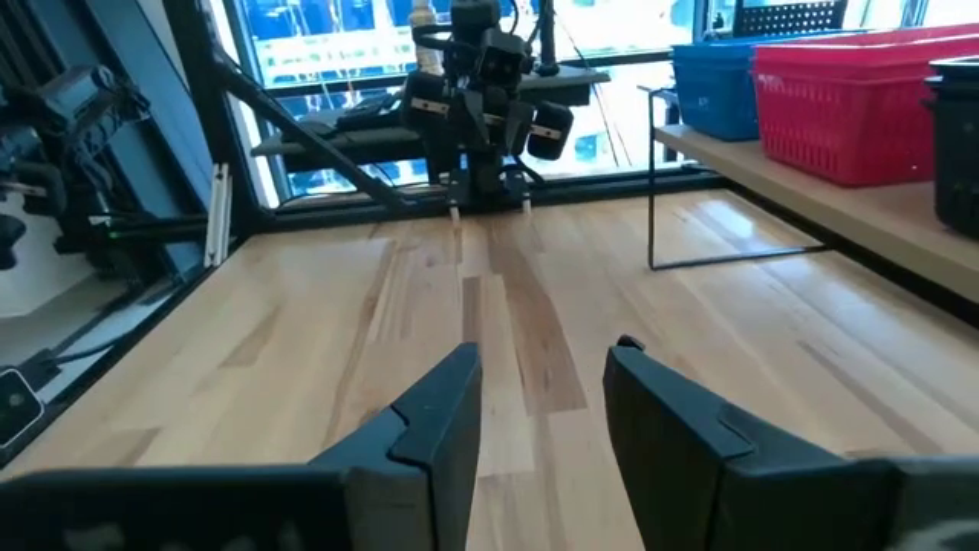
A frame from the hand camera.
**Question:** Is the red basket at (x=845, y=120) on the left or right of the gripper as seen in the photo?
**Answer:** Right.

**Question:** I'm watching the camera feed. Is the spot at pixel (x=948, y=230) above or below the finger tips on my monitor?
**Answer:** Above.

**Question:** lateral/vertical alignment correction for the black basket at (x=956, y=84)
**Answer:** 6.6 inches to the right / 2.3 inches up.

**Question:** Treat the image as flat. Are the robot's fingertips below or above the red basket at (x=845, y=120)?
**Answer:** Below.

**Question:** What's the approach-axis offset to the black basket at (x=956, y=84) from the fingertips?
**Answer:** 4.3 inches.

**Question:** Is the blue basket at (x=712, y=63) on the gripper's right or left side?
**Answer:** Right.

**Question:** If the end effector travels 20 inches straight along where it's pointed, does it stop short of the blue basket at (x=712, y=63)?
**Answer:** No.

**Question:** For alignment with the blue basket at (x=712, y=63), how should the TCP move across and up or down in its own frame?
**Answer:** 6.3 inches to the right / 3.1 inches up.

